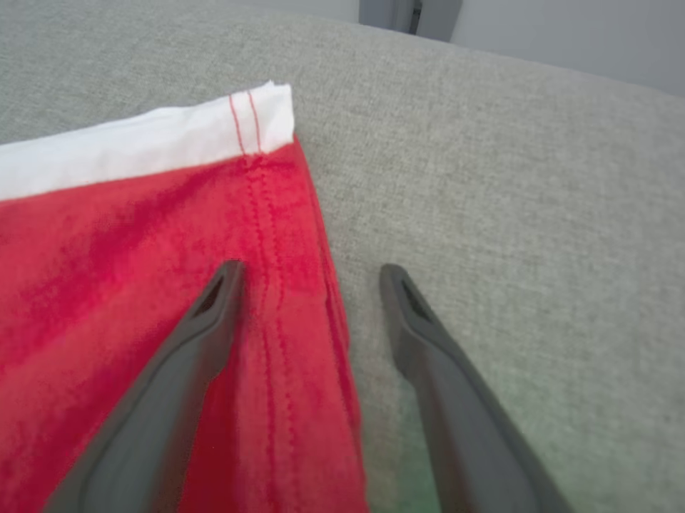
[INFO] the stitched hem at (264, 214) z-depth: 11 centimeters
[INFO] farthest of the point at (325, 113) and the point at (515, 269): The point at (325, 113)
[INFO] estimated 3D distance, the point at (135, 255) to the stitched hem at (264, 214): 4 centimeters
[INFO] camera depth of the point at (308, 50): 16 centimeters
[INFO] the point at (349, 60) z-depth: 15 centimeters
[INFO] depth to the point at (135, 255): 11 centimeters
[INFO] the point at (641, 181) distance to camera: 14 centimeters
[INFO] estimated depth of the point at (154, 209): 11 centimeters
